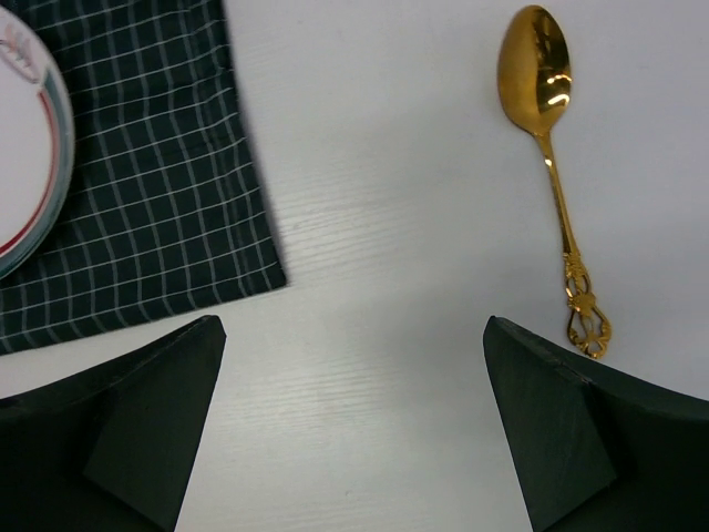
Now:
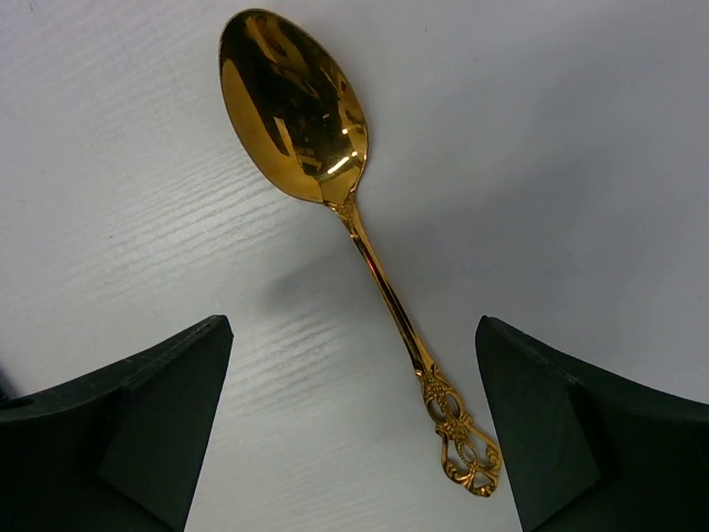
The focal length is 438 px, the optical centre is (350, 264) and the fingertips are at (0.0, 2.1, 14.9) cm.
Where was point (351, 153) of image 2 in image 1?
[565, 94]
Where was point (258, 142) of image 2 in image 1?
[515, 71]
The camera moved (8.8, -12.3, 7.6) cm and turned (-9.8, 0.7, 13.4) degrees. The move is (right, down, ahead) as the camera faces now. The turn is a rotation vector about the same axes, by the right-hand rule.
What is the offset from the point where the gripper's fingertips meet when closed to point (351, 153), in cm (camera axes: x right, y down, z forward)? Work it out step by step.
Match in image 1: (565, 94)
Lens distortion: small
Without the rotation = (565, 94) rotated by (9.8, -0.7, -13.4) degrees = (521, -48)
Shift in y = -48 - 153 = -201 px
Pixels from centre = -48 - 264 = -312 px
Depth = (focal length * move down - pixels from centre * move ahead) / shift = (438 * (-12.3) - (-312) * 7.6) / (-201) = (-5387.4 - (-2371.2)) / (-201) = -3016.2 / (-201) = 15.0 cm
Right of the camera = (x - centre x) * depth / focal length = (351 - 350) * 15.0 / 438 = 0.0 cm
Down from the camera = (y - centre y) * depth / focal length = (153 - 264) * 15.0 / 438 = -3.8 cm
Offset = (right, down, depth) - fingertips = (0.0, -3.8, 15.0) - (0.0, 2.1, 14.9) = (0.0, -5.9, 0.1) cm
Between the fingers? no
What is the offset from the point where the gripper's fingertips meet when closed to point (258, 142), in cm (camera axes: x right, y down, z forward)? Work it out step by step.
Match in image 1: (515, 71)
Lens distortion: small
Without the rotation = (515, 71) rotated by (9.8, -0.7, -13.4) degrees = (463, -63)
Shift in x = 463 - 258 = 205 px
Pixels from centre = 463 - 350 = 113 px
Depth = (focal length * move right - pixels from centre * move ahead) / shift = (438 * 8.8 - 113 * 7.6) / 205 = (3854.4 - 858.8) / 205 = 2995.6 / 205 = 14.6 cm
Right of the camera = (x - centre x) * depth / focal length = (258 - 350) * 14.6 / 438 = -3.1 cm
Down from the camera = (y - centre y) * depth / focal length = (142 - 264) * 14.6 / 438 = -4.1 cm
Offset = (right, down, depth) - fingertips = (-3.1, -4.1, 14.6) - (0.0, 2.1, 14.9) = (-3.1, -6.2, -0.3) cm
Between the fingers? no
